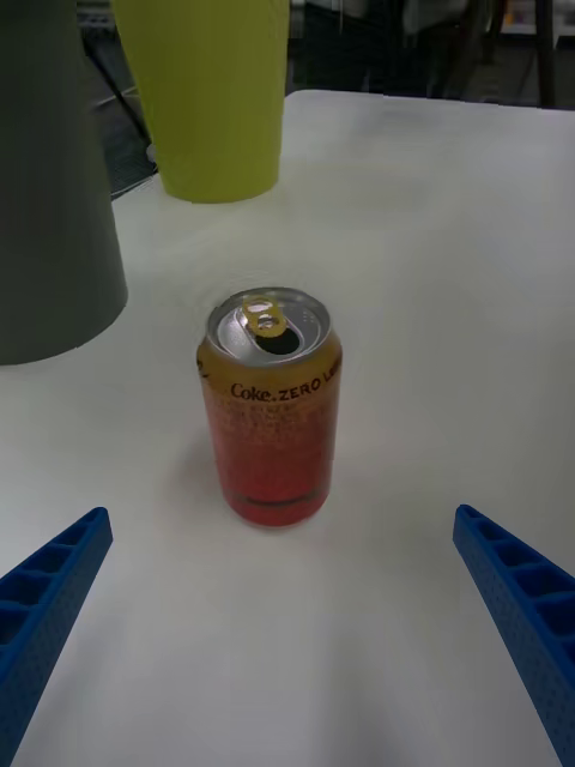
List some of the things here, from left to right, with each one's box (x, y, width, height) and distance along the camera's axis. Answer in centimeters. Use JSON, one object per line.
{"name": "dark gray cup", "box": [0, 0, 127, 364], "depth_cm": 35.3}
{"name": "yellow-green cup", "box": [114, 0, 175, 203], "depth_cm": 48.5}
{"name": "red soda can", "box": [198, 288, 145, 239], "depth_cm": 19.2}

